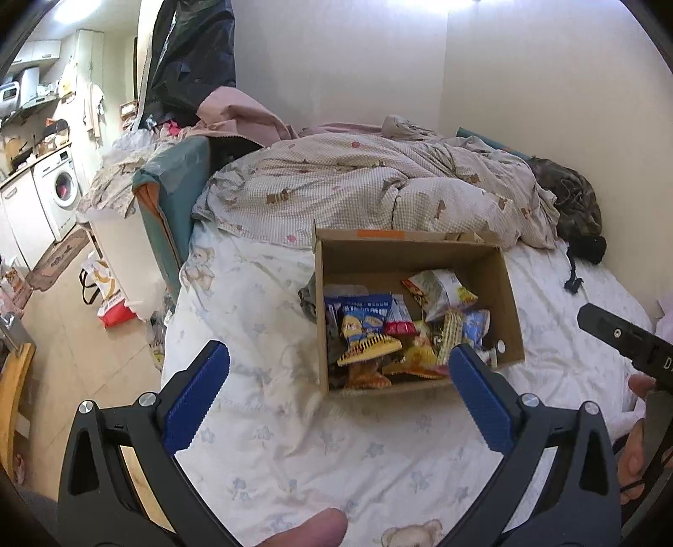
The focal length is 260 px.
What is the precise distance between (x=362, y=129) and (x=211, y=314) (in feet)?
4.50

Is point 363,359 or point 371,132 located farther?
point 371,132

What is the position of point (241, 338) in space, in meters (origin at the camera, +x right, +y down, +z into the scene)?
(-0.149, 0.106, 0.372)

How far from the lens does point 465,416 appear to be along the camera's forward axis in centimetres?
29.1

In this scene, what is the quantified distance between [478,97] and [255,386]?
185.1cm

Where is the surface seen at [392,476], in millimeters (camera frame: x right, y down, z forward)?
(64, 245, 229)

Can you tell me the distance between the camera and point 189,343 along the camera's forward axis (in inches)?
14.01

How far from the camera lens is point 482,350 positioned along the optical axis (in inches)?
12.37

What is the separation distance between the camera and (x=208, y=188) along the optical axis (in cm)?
69.5

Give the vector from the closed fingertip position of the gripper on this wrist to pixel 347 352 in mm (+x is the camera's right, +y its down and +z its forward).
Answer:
(11, 59, 153)

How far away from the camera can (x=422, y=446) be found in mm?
262

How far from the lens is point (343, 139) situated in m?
0.70

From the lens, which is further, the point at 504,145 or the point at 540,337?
the point at 504,145

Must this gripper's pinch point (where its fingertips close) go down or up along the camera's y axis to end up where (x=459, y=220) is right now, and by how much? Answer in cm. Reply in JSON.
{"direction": "up", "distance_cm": 14.6}

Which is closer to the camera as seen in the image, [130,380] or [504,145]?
[130,380]

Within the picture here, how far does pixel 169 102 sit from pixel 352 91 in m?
1.16

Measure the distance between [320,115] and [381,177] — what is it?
44.97 inches

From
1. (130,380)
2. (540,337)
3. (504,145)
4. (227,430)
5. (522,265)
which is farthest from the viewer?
(504,145)

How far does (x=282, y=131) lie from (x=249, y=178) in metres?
0.49

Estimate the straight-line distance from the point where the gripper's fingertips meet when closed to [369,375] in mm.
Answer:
188

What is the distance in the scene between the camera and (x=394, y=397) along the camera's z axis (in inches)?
12.58

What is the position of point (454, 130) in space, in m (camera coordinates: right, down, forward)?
(0.822, -0.987, 1.513)

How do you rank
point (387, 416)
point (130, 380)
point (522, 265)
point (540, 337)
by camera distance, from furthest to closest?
1. point (130, 380)
2. point (522, 265)
3. point (540, 337)
4. point (387, 416)

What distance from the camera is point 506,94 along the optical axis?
101.3cm

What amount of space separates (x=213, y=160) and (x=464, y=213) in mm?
832

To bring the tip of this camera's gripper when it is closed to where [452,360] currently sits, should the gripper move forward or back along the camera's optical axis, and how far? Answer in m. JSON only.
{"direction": "back", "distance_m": 0.025}

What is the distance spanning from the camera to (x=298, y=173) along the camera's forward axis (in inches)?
27.24
